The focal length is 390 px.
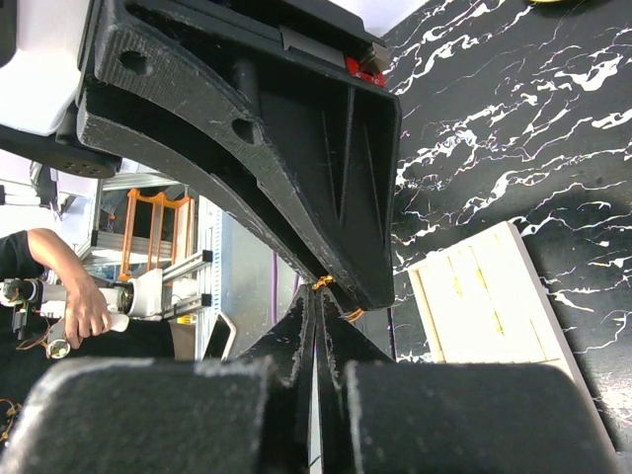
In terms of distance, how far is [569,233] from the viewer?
0.39 meters

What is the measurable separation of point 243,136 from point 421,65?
527 millimetres

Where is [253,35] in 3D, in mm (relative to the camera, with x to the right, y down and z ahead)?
(-19, -60, 111)

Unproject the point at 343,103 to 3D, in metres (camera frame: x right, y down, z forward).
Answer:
(0.008, -0.048, 0.135)

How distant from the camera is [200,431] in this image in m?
0.03

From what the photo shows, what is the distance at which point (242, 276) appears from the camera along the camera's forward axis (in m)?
0.83

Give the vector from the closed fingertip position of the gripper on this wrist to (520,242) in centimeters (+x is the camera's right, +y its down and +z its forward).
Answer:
(21.7, -1.8, 26.3)

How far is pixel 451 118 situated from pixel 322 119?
1.405 ft

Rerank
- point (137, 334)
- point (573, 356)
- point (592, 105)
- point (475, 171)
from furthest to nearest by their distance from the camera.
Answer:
point (137, 334)
point (475, 171)
point (592, 105)
point (573, 356)

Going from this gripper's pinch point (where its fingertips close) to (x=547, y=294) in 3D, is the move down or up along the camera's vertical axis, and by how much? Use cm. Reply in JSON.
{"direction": "down", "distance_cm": 3.6}

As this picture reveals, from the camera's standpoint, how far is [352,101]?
0.13 metres

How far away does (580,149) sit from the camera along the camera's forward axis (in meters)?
0.39

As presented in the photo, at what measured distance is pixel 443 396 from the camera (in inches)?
1.27

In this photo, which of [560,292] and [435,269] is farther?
[435,269]

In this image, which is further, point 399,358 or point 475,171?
point 475,171

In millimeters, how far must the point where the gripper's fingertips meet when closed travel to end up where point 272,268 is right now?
618

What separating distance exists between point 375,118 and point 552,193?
34.3 centimetres

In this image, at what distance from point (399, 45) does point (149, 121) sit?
0.57m

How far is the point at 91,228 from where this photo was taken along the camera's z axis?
2.17 m

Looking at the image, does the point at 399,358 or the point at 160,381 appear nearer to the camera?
the point at 160,381

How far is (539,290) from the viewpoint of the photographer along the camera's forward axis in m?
0.38

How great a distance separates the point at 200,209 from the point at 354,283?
966mm

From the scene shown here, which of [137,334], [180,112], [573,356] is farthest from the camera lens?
[137,334]

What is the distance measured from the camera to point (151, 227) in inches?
91.62

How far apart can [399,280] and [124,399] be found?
520 mm

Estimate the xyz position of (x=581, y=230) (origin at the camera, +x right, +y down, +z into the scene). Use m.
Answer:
(0.261, -0.011, 0.383)

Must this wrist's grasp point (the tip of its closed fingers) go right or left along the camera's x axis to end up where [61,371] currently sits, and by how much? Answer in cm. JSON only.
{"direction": "left", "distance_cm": 2.1}
